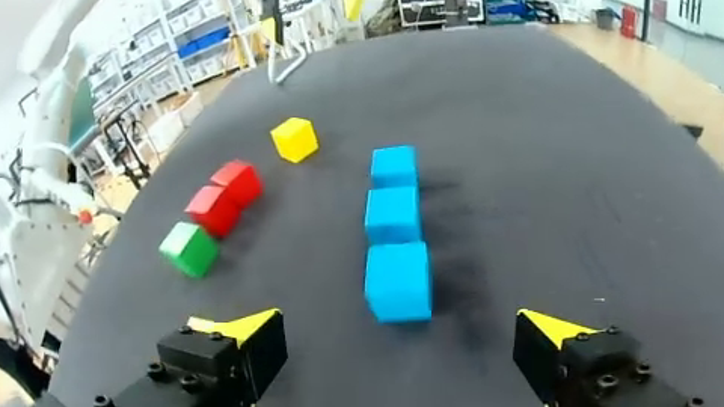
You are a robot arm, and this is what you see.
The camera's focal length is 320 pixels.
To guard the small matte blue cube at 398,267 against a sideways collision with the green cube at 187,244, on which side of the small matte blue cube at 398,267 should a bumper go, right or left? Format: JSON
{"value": "left"}
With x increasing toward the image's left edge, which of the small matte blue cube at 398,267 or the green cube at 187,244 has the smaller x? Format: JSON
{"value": "the small matte blue cube"}
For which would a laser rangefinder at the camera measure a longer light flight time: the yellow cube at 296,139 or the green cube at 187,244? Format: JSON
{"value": "the yellow cube"}
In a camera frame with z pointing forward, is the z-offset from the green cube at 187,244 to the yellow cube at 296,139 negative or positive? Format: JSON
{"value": "positive"}
